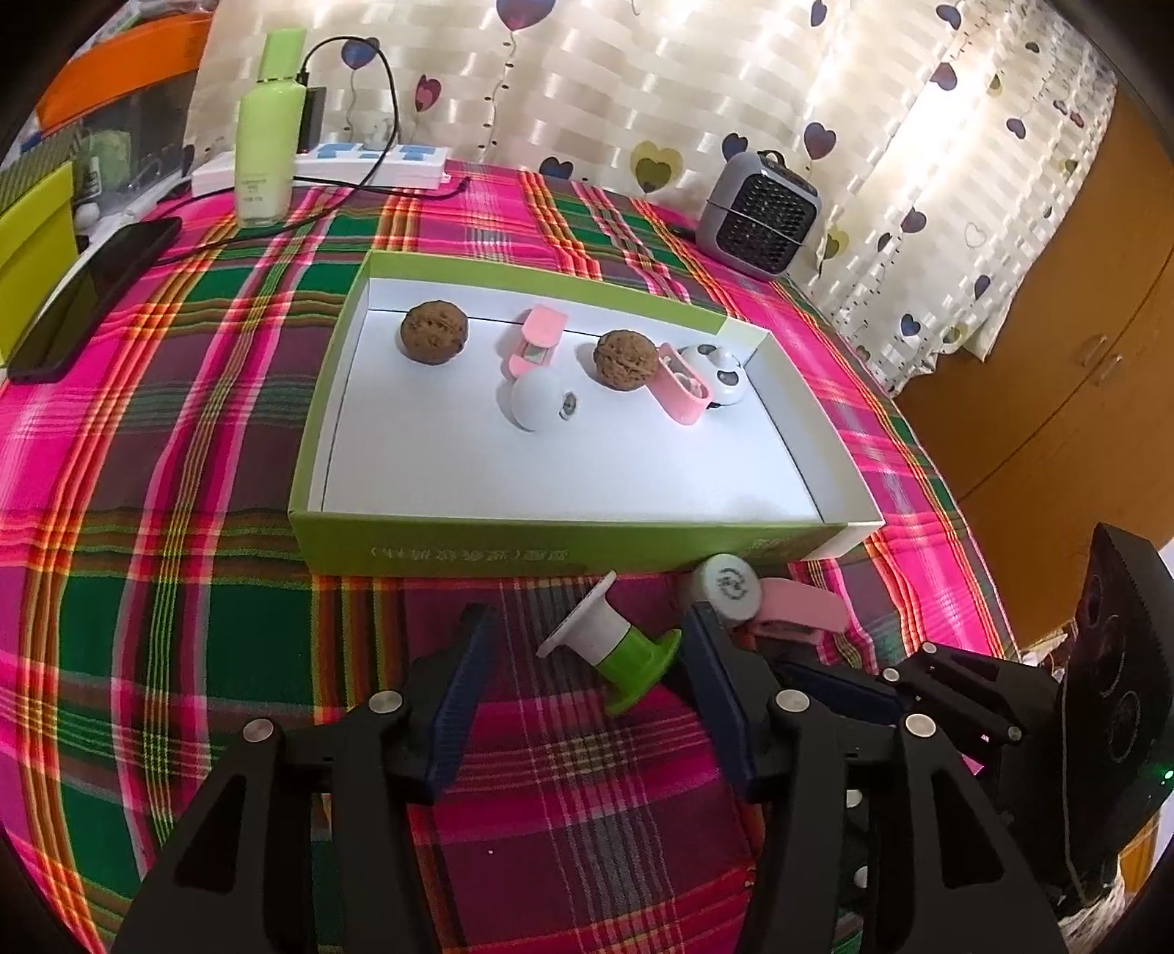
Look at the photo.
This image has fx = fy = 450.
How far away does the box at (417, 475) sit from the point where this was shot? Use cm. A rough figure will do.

16 centimeters.

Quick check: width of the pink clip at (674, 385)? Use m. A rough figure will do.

0.03 meters.

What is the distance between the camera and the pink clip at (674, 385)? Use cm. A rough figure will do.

22 centimeters.

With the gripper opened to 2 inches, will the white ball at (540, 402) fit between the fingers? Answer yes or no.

Yes.

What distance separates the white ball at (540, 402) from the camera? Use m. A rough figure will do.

0.18 meters.

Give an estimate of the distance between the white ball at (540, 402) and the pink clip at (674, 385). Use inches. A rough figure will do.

3 inches.

